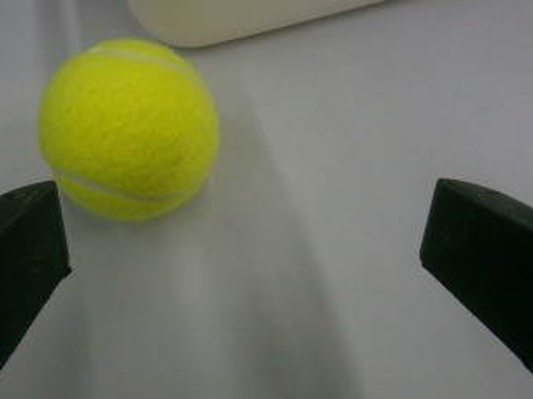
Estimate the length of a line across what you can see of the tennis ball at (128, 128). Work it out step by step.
True span ≈ 6.2 cm
Endpoints: (91, 48), (167, 210)
Span in the image = √((167 - 91)² + (210 - 48)²) = 179 px
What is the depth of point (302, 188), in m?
0.168
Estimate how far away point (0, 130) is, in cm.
18.5
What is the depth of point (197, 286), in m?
0.153
